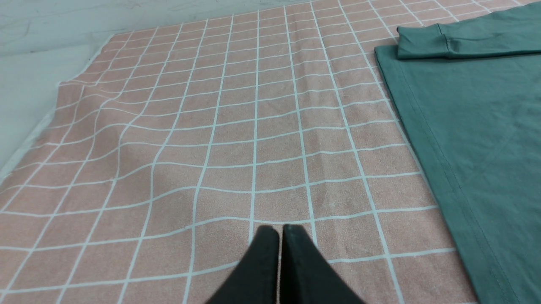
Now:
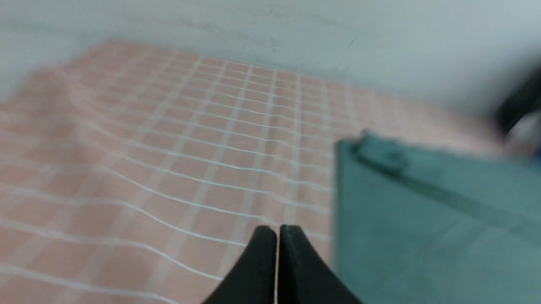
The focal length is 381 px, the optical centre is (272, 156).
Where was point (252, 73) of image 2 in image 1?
[261, 19]
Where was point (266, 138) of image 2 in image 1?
[296, 77]
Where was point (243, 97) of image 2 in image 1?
[260, 45]
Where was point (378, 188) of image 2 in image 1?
[433, 82]
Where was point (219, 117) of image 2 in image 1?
[245, 74]
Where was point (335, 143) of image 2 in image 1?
[371, 54]
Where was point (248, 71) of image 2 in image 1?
[257, 18]
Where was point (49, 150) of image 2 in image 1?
[103, 163]
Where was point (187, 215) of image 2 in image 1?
[248, 177]
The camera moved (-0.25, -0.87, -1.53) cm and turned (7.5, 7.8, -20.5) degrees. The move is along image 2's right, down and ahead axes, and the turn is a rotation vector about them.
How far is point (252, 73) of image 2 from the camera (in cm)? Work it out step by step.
Same point in image 1: (261, 19)
Lens distortion: small
With the camera's turn undone = (261, 19) rotated by (-7.5, -7.8, 20.5) degrees = (250, 67)
Disparity in y = 67 - 73 = -6 px, too small to triangulate
Depth by eye ≈ 70.6 cm
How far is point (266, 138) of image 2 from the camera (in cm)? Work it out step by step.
Same point in image 1: (296, 77)
Lens distortion: small
With the camera's turn undone = (296, 77) rotated by (-7.5, -7.8, 20.5) degrees = (262, 131)
Disparity in y = 131 - 138 = -7 px, too small to triangulate
Depth by eye ≈ 50.6 cm
